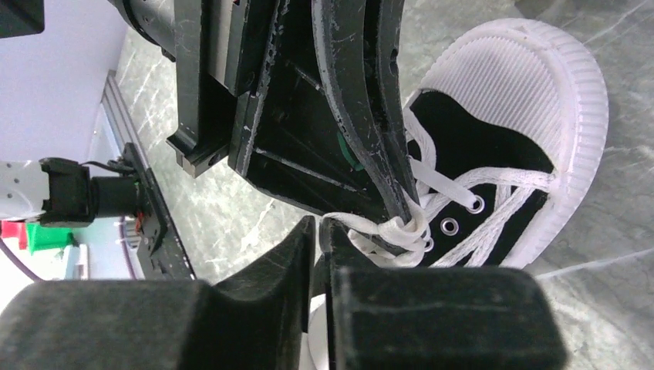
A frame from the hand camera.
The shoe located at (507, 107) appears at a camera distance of 14.8 cm.
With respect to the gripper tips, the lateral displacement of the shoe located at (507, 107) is 8.3 cm to the right.
